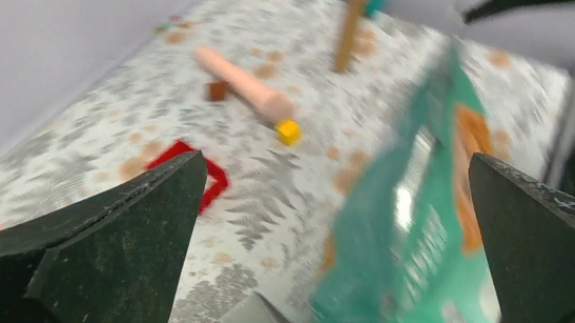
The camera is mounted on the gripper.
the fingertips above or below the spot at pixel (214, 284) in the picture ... above
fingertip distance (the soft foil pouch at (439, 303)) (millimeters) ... 175
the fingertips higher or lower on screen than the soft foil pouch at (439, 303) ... higher
